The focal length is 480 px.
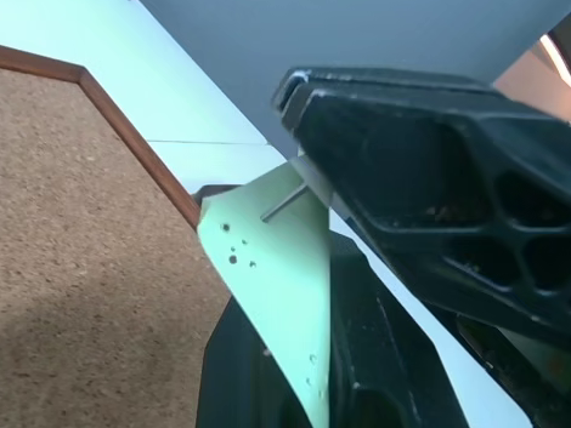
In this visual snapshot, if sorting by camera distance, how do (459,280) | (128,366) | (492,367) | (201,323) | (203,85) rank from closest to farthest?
(459,280) → (492,367) → (128,366) → (201,323) → (203,85)

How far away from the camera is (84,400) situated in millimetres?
137

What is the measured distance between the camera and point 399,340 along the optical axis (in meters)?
0.064

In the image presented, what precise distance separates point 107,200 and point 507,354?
17.9 cm

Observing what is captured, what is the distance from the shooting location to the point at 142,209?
0.760 feet

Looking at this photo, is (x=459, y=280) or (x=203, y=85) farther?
(x=203, y=85)

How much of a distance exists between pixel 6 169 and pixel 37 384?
0.300ft

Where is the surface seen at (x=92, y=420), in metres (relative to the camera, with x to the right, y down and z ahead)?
(-0.055, 0.059, 0.135)

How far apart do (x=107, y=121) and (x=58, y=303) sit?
0.147m

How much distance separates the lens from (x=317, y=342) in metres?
0.062

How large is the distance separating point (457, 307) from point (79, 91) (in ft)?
0.877

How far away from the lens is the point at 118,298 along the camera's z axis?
17.6cm

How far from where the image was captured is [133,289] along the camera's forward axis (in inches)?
7.32

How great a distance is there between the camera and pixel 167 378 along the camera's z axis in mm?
166

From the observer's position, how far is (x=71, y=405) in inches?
5.23

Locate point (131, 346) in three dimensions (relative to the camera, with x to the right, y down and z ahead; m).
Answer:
(-0.054, 0.046, 0.165)

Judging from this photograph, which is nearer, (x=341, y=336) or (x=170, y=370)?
(x=341, y=336)

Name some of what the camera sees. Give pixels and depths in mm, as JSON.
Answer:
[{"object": "thin mint-green square paper note", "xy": [280, 267], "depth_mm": 65}, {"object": "thin metal pin shaft", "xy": [286, 203], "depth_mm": 69}]
